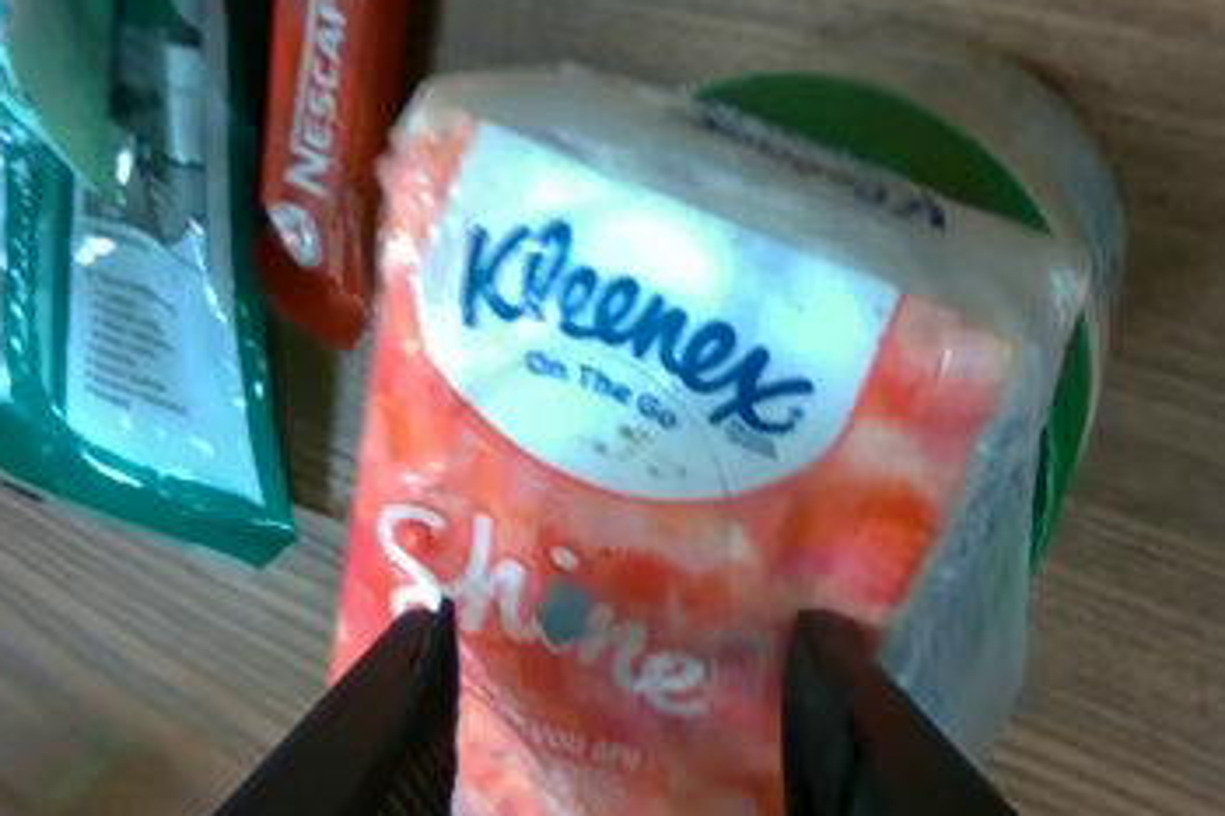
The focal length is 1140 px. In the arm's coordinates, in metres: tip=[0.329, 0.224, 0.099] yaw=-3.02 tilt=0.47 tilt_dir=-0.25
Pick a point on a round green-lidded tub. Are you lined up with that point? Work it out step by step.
Round green-lidded tub: pixel (985, 141)
Spot straight below the gripper: (619, 662)
Offset right in the picture ≈ 0.019 m
Offset up in the picture ≈ 0.038 m
Picture right, in the arm's axes = (cos(yaw), sin(yaw)) = (cos(-3.02), sin(-3.02)) = (-0.993, -0.121)
Picture up, in the arm's axes = (-sin(yaw), cos(yaw)) = (0.121, -0.993)
Move = offset right × picture right + offset up × picture up = 0.019 × (-0.993, -0.121) + 0.038 × (0.121, -0.993) = (-0.014, -0.040) m
New position = tip + move = (0.329, 0.224) + (-0.014, -0.040) = (0.315, 0.184) m
Length of the move = √((-0.014)² + (-0.040)²) = 0.042 m
Lined up (within 0.02 m)? 0.042 ≥ 0.02, so no
